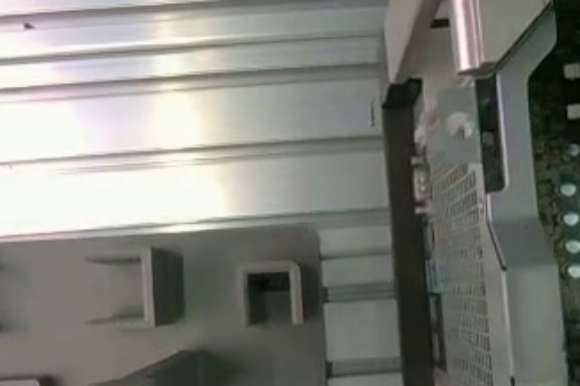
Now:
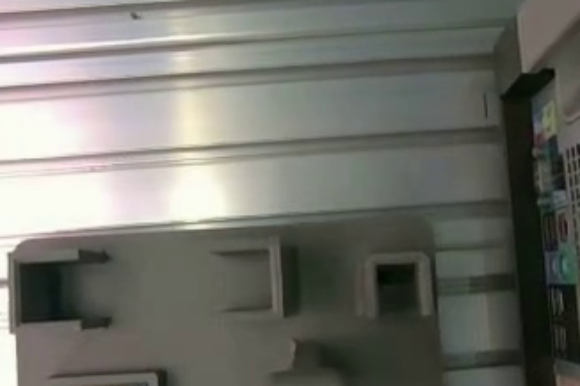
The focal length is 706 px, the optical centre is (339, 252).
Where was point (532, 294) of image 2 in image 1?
[412, 302]
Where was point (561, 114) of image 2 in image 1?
[428, 124]
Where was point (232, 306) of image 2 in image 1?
[114, 314]
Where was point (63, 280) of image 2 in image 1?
out of view
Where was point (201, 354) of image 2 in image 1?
[87, 361]
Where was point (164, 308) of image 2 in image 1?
[50, 315]
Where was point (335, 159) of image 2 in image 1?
[222, 167]
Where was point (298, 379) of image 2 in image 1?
out of view
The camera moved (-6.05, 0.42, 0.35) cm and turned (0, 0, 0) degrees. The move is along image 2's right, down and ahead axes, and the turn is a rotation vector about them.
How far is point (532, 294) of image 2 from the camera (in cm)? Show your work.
Same point in image 1: (412, 302)
Lens distortion: small
Without the rotation = (412, 302) rotated by (0, 0, 0) degrees = (412, 302)
Disparity in x = 412 - 532 = -120 px
Pixels from centre = 412 - 339 = 73 px
Depth = (focal length * move right - pixels from centre * move ahead) / disparity = (706 * (-6.05) - 73 * 0.35) / (-120) = (-4271.3 - 25.55) / (-120) = -4296.85 / (-120) = 35.8 cm
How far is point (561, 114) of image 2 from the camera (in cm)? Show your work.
Same point in image 1: (428, 124)
Lens distortion: small
Without the rotation = (428, 124) rotated by (0, 0, 0) degrees = (428, 124)
Disparity in x = 428 - 561 = -133 px
Pixels from centre = 428 - 339 = 89 px
Depth = (focal length * move right - pixels from centre * move ahead) / disparity = (706 * (-6.05) - 89 * 0.35) / (-133) = (-4271.3 - 31.15) / (-133) = -4302.45 / (-133) = 32.3 cm
